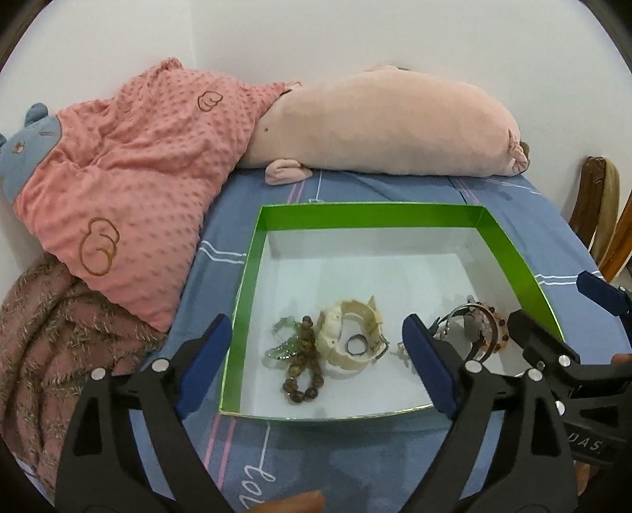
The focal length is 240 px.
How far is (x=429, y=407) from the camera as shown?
109mm

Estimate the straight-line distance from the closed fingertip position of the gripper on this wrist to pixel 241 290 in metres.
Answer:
0.074

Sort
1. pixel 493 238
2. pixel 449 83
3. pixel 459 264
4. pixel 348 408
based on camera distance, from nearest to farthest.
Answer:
pixel 348 408
pixel 493 238
pixel 459 264
pixel 449 83

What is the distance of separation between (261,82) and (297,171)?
34.5 cm

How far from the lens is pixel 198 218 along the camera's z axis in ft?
1.025

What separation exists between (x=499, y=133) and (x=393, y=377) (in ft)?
1.633

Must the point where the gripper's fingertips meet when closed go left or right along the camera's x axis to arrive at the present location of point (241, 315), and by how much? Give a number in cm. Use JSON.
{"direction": "left", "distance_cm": 5.6}

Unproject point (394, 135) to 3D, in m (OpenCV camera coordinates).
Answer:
(0.139, -0.204, 0.378)

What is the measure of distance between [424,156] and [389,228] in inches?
8.75

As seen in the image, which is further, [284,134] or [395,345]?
[284,134]

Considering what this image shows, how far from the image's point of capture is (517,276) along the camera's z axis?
0.192 m

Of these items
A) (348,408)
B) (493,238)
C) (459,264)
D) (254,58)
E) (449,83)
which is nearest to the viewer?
(348,408)

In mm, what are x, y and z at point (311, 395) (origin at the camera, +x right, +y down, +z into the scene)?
(-4, 119, 176)

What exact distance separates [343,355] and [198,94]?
46.9 centimetres

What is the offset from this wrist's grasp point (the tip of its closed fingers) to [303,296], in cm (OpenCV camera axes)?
(-1.4, 1.4, 12.6)

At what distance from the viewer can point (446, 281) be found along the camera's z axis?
26.1cm

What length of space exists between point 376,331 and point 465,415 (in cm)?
16.3

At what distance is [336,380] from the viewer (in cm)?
19.0

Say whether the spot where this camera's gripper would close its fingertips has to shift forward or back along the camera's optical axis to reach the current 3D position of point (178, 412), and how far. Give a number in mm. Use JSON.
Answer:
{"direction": "back", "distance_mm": 78}

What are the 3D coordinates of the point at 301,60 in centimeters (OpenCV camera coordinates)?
(-3.7, -49.4, 48.4)

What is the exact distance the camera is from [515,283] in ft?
0.639

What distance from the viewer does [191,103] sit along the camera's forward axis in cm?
32.7

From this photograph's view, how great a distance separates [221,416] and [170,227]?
212 mm

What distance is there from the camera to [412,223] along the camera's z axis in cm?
26.7

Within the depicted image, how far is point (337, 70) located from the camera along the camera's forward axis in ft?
1.633

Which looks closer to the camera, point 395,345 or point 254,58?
point 395,345

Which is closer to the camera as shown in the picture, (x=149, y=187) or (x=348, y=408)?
(x=348, y=408)
